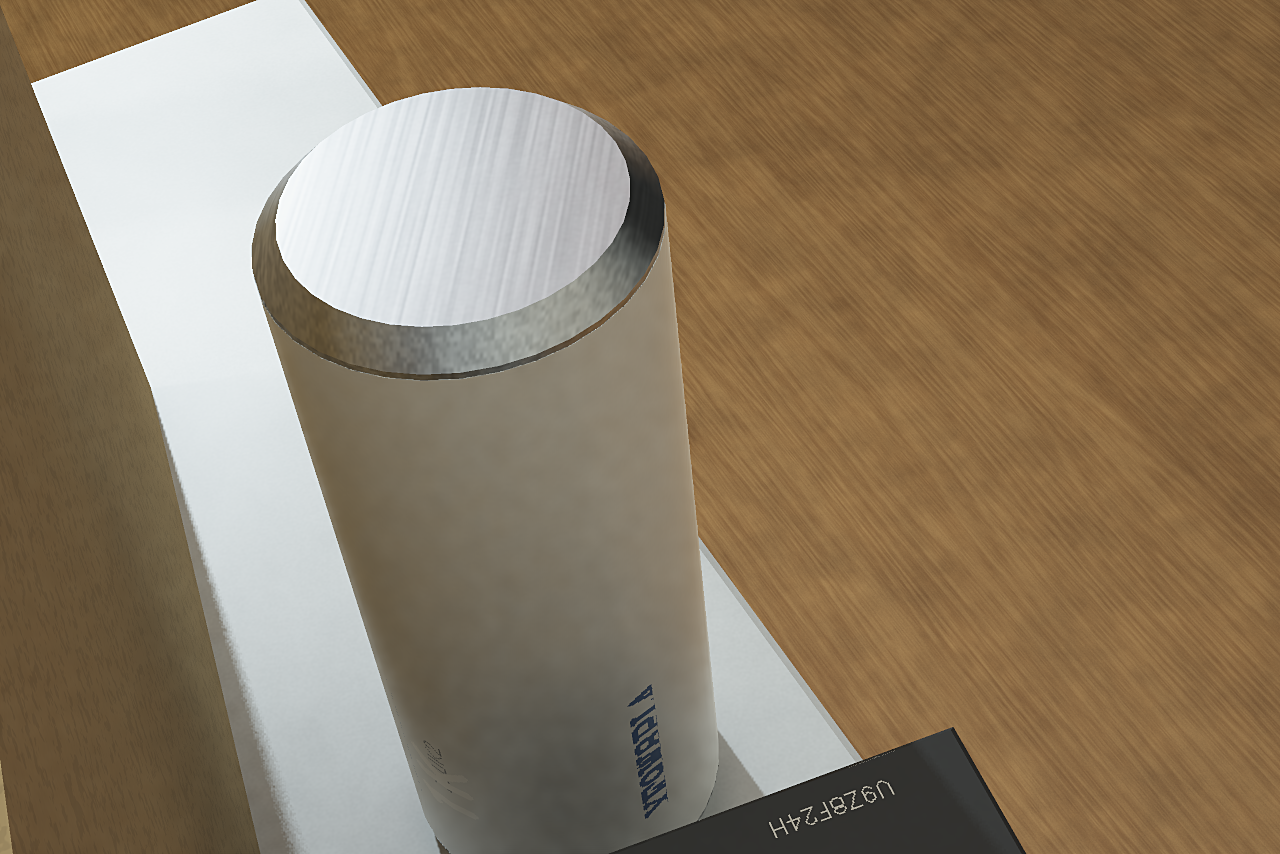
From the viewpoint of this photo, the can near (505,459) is 9.6 inches away.
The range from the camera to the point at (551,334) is 9.2 inches.
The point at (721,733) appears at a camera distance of 13.7 inches.
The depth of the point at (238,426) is 16.1 inches.
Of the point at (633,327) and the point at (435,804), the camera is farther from the point at (435,804).
